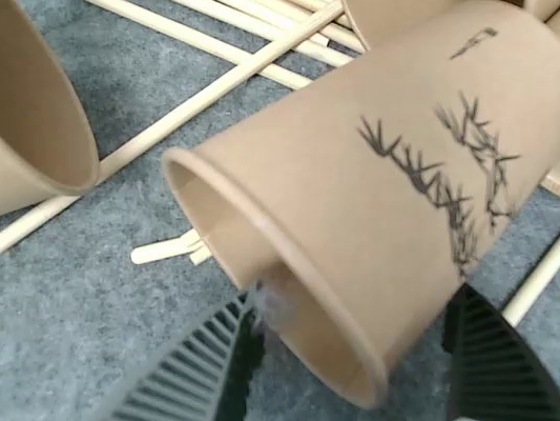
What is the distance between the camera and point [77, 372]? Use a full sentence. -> The camera sees point [77, 372] at a depth of 15 cm.
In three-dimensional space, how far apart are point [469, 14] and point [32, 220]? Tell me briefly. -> Straight-line distance, point [469, 14] to point [32, 220]: 14 cm.
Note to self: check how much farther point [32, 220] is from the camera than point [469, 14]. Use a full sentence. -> Along the optical axis, point [32, 220] is offset behind point [469, 14] by 4 cm.
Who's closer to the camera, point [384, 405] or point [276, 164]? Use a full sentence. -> Point [384, 405] and point [276, 164] differ in depth, and the closer of them is point [276, 164].
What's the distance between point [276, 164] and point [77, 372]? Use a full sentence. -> A straight line from point [276, 164] to point [77, 372] would be 11 cm long.
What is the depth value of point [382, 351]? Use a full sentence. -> The distance between the camera and point [382, 351] comes out to 8 cm.
